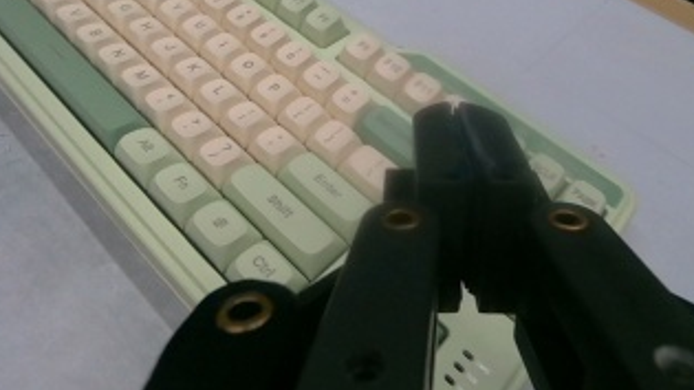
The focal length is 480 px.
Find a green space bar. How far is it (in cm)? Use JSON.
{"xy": [73, 80], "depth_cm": 20.0}
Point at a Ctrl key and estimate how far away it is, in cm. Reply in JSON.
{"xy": [263, 265], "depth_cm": 15.9}
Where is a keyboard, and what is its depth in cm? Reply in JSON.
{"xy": [219, 100], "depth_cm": 20.3}
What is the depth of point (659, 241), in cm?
23.3
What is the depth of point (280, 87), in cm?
21.2
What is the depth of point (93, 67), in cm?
21.3
